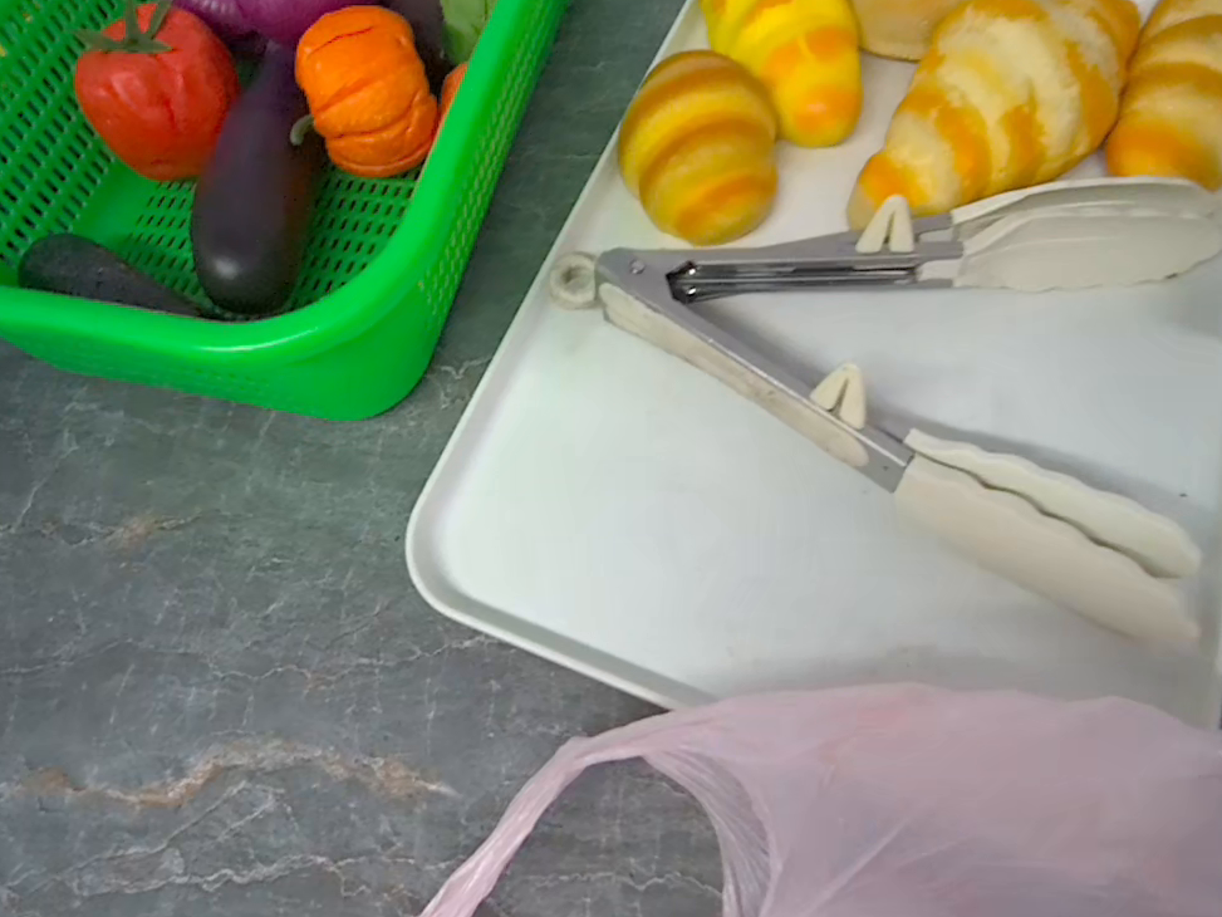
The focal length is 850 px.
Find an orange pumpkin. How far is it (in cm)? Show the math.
Position in the image: (362, 68)
Opposite edges: (311, 112), (423, 73)
Span in pixels = sqrt((423 - 311)^2 + (112 - 73)^2) = 119 px
True span ≈ 5.3 cm
Depth = focal length * true span / span in pixels = 850 * 5.3 / 119 = 37.9 cm
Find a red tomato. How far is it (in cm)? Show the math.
Position in the image: (152, 83)
Opposite edges: (119, 158), (192, 13)
Span in pixels = sqrt((192 - 119)^2 + (158 - 13)^2) = 162 px
True span ≈ 7.3 cm
Depth = focal length * true span / span in pixels = 850 * 7.3 / 162 = 38.3 cm
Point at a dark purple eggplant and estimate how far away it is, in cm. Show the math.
Position in the image: (253, 209)
Opposite edges: (207, 168), (314, 190)
Span in pixels = sqrt((314 - 207)^2 + (190 - 168)^2) = 109 px
True span ≈ 4.6 cm
Depth = focal length * true span / span in pixels = 850 * 4.6 / 109 = 35.9 cm
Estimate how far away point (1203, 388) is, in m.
0.30
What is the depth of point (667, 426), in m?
0.33
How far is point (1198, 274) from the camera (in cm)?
32.1
